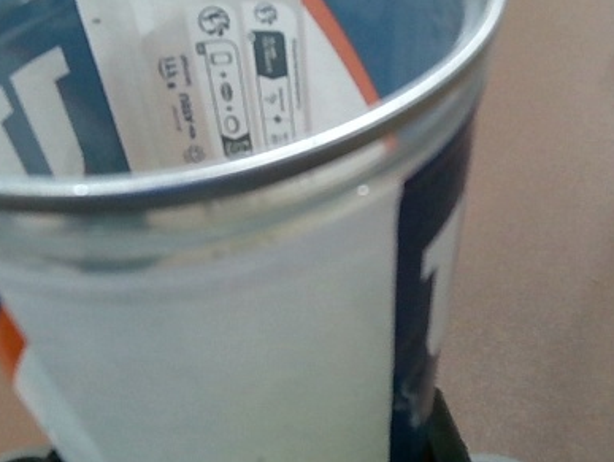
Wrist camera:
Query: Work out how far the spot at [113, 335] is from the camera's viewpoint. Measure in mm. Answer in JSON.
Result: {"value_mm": 71}
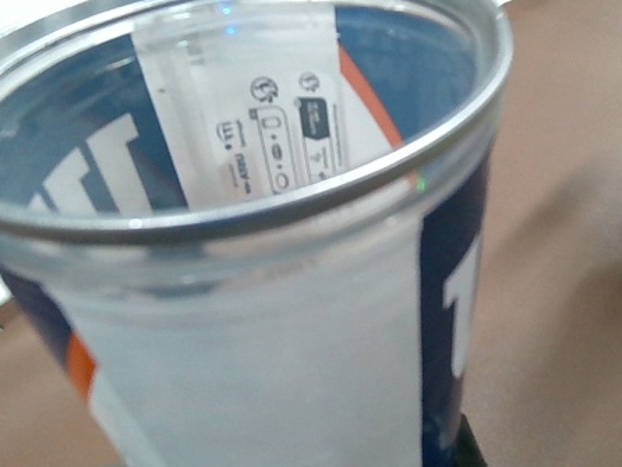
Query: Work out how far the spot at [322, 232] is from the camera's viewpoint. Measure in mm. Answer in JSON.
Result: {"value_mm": 63}
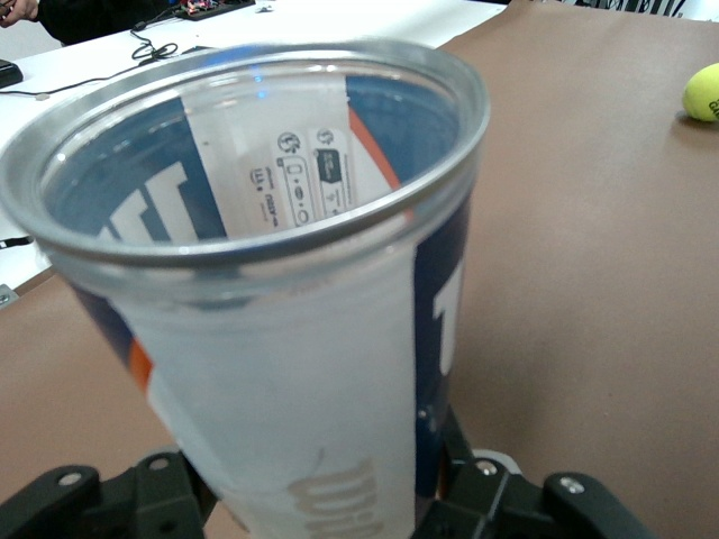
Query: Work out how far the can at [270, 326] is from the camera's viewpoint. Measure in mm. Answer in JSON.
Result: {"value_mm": 65}
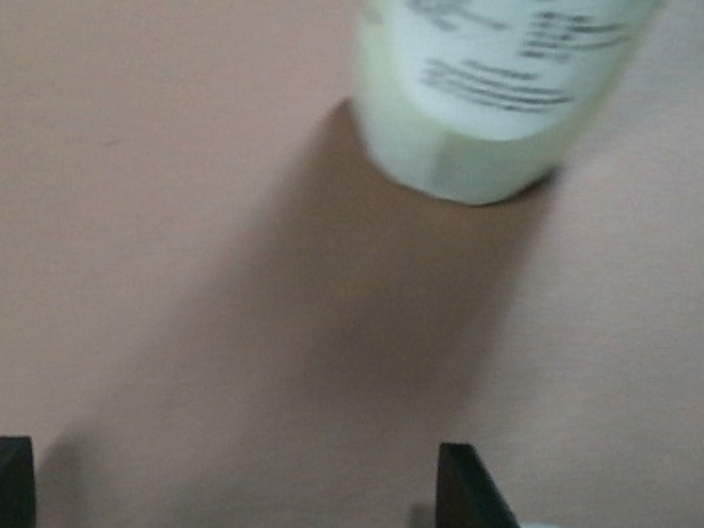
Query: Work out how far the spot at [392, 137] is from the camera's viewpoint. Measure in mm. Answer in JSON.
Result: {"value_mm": 194}
